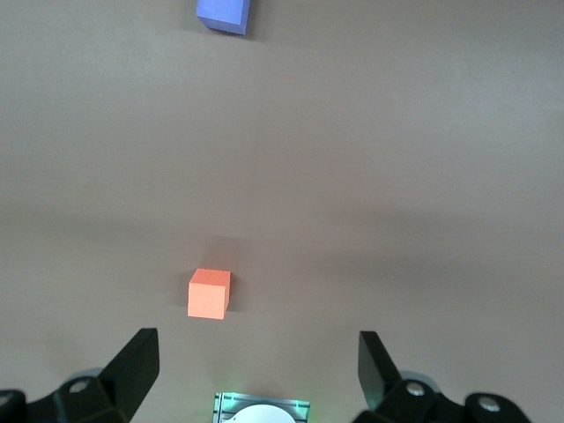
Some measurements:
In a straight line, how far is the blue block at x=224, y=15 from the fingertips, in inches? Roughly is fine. around 17 in
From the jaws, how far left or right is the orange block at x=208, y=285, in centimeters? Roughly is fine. 11 cm left
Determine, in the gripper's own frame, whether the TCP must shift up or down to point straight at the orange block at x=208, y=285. down
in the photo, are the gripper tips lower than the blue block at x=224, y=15 yes
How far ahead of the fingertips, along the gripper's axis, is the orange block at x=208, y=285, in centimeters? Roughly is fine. around 38 cm
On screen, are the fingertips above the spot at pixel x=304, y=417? yes
